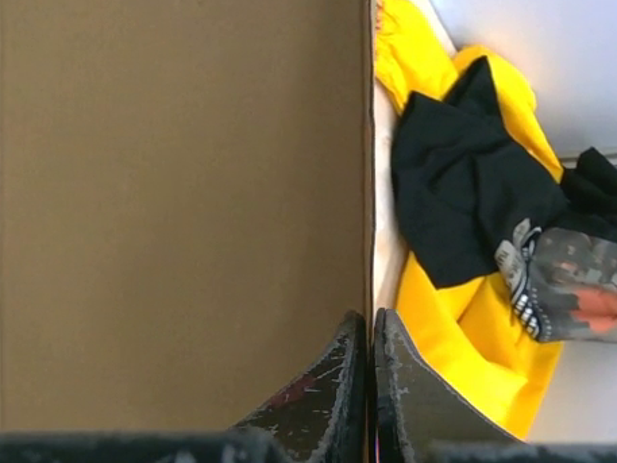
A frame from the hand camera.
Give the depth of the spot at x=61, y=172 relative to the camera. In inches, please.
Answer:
roughly 9.7 inches
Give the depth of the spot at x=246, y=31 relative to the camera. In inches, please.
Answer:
roughly 8.0 inches
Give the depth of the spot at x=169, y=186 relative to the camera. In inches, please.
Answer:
roughly 8.5 inches
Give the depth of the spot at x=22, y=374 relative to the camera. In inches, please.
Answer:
roughly 10.0 inches
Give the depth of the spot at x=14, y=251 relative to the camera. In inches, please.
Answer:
roughly 10.3 inches
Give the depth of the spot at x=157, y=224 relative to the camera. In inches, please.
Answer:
roughly 8.6 inches
